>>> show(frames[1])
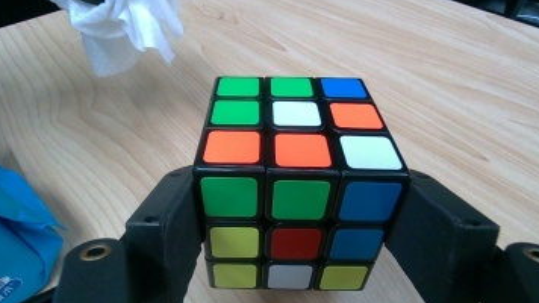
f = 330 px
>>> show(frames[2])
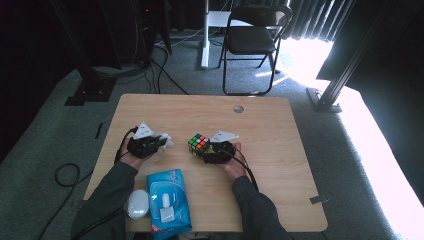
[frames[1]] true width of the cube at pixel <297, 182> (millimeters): 50
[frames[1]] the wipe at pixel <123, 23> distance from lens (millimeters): 159
